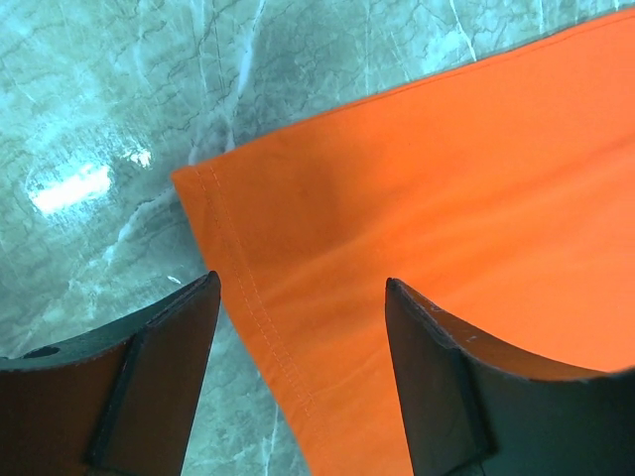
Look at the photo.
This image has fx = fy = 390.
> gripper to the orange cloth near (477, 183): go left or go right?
Right.
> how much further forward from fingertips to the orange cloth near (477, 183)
Approximately 8 cm.
